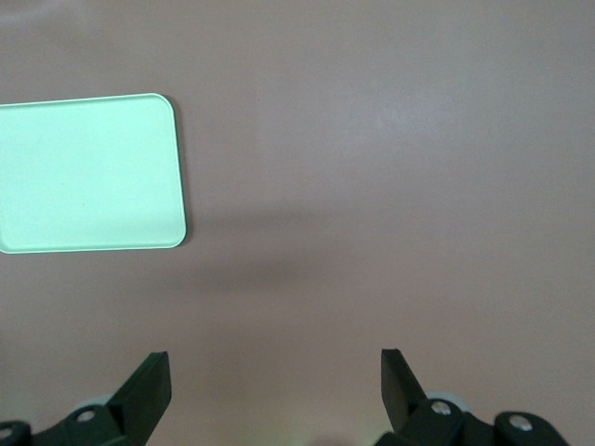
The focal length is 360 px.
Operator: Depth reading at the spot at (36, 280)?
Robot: 688 mm
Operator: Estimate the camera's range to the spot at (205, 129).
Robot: 610 mm
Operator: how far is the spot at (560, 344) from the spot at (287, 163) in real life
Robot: 572 mm
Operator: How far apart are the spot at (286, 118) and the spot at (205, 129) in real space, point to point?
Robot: 139 mm
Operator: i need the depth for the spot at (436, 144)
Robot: 583 mm
